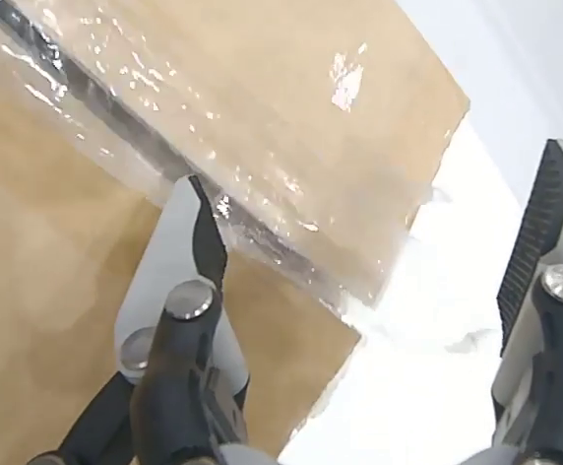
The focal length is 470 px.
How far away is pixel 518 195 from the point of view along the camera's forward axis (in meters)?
1.352

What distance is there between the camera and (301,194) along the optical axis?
170 millimetres

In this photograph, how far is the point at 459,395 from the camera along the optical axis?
0.422 metres

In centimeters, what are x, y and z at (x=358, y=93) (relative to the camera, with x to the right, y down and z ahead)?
(2.8, -5.1, 18.0)

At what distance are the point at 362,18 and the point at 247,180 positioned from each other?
8.3 centimetres

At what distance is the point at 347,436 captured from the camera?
14.82 inches

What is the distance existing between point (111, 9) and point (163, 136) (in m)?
0.040

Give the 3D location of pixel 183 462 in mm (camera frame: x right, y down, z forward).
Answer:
(-13, 31, 75)

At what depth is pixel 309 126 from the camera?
17.1 cm

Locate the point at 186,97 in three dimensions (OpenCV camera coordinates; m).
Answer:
(-0.030, -0.040, 0.152)

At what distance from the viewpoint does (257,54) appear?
162 millimetres

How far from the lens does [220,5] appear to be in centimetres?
15.6

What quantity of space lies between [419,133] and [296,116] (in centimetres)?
5.8

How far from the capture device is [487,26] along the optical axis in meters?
1.319

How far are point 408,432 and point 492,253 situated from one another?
0.565ft

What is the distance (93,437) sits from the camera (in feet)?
0.308
